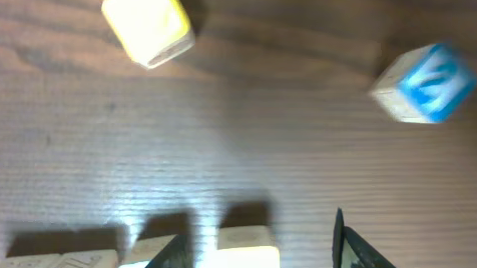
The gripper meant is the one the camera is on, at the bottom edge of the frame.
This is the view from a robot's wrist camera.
approach-axis distance from fingertips to the pale-sided cube located at (427,82) (millimetres): 86
delta to the yellow-faced cube located at (142,9) (gripper frame) (millimetres): 51 left / 65 up / 82 forward
the pale-sided cube located at (427,82) left-right relation to gripper: right
